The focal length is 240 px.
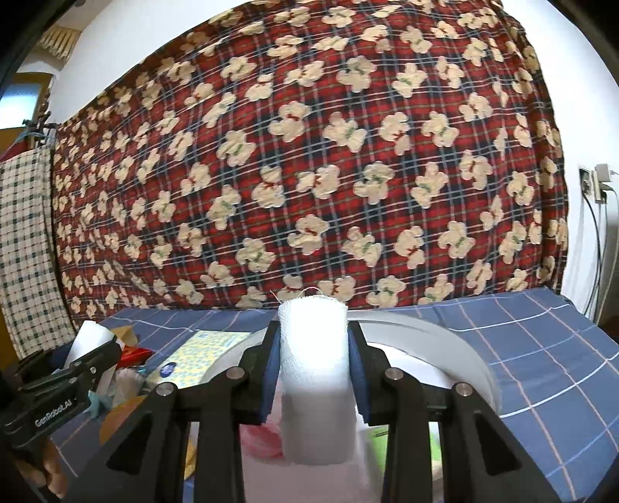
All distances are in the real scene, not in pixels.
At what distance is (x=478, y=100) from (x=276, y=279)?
1.834 feet

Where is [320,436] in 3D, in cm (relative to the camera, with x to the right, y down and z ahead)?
(0.4, 7.5, 8.6)

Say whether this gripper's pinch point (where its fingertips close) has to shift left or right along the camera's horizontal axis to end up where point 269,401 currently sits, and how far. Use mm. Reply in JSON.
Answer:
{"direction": "left", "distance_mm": 17}

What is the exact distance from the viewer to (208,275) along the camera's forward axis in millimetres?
474

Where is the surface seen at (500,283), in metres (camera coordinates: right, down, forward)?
(0.403, 0.036, 0.392)

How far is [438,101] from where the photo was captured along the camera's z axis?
32.1 centimetres

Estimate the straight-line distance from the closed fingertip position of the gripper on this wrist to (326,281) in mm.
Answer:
327

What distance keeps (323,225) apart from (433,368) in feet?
0.955

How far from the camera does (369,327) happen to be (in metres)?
0.305

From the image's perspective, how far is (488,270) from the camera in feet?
1.285

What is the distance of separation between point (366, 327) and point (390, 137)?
0.317 metres

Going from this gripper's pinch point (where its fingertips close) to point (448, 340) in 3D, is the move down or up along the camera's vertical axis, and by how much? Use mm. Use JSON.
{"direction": "down", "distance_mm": 45}

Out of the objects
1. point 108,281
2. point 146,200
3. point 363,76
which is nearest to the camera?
point 363,76

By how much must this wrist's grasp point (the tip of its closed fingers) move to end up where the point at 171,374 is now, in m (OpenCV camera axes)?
(-0.161, 0.085, 0.085)

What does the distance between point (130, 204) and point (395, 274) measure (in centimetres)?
63.7

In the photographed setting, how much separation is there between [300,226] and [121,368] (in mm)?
389

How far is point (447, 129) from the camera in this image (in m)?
0.336

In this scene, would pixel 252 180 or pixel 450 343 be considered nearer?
pixel 450 343

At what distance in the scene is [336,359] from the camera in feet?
0.318

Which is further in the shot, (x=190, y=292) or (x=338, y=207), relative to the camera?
(x=190, y=292)

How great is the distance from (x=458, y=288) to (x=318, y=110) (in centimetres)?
42.7

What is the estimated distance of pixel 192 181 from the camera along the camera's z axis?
41.1cm

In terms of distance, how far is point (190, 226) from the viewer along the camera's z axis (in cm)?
44.0

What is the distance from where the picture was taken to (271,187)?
40.2 cm

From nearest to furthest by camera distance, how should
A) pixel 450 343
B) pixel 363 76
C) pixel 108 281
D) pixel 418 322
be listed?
pixel 450 343
pixel 418 322
pixel 363 76
pixel 108 281

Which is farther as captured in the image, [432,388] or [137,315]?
[137,315]

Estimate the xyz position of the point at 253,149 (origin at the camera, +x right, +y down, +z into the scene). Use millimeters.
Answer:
(-105, -208, 379)
